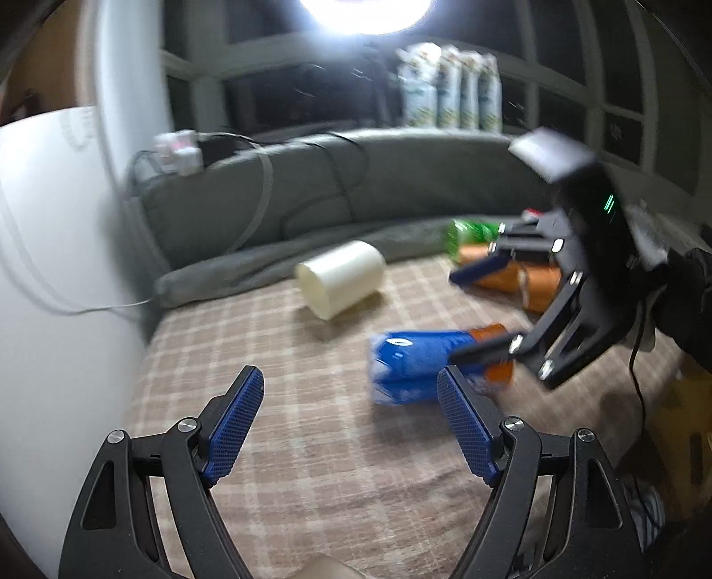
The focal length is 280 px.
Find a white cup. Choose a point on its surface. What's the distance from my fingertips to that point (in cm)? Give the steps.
Where the fingertips would meet: pixel (351, 368), depth ≈ 13.1 cm
White cup: pixel (334, 280), depth ≈ 31.0 cm
Forward = object depth - fingertip depth = 31.0 - 13.1 = 17.9 cm
Right of the fingertips ≈ -1.9 cm
Down from the fingertips ≈ -5.3 cm
Distance = √(forward² + right² + down²) = √(17.9² + (-1.9)² + (-5.3)²) = 18.8 cm
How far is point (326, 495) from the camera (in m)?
0.178
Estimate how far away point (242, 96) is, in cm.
86.3
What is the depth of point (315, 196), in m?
0.410
